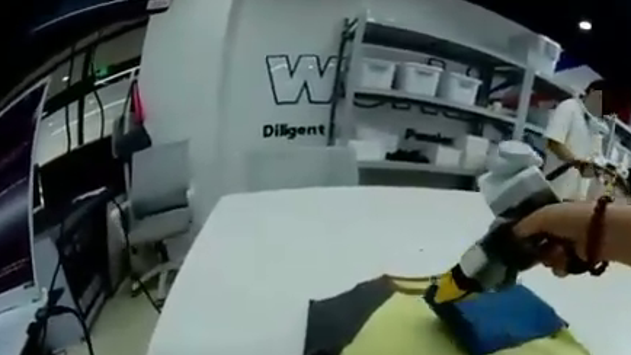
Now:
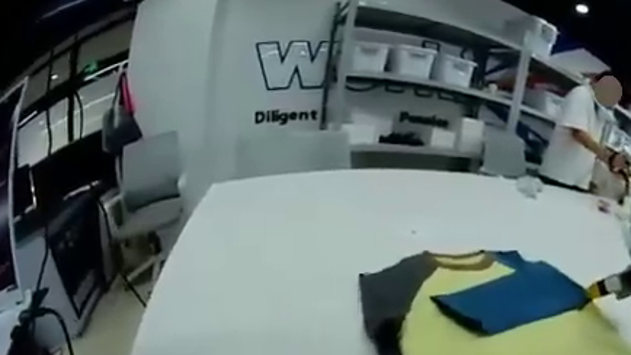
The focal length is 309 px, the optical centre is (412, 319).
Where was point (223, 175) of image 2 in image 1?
[232, 187]
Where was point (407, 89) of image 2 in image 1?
[414, 106]
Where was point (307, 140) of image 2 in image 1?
[315, 155]
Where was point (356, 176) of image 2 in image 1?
[361, 193]
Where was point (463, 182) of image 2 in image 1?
[462, 200]
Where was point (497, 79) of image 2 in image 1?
[502, 97]
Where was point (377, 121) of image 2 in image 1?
[383, 138]
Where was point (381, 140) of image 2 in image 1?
[388, 157]
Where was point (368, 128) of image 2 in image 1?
[375, 145]
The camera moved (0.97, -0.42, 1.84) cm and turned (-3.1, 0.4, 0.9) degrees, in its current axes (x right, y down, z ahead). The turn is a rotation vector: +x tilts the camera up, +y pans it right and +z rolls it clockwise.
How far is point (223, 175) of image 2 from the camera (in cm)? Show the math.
Match in image 1: (232, 187)
Lens distortion: too large to triangulate
Estimated depth ~ 196.2 cm
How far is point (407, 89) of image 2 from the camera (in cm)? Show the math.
Match in image 1: (414, 106)
Lens distortion: too large to triangulate
Estimated depth ~ 227.6 cm
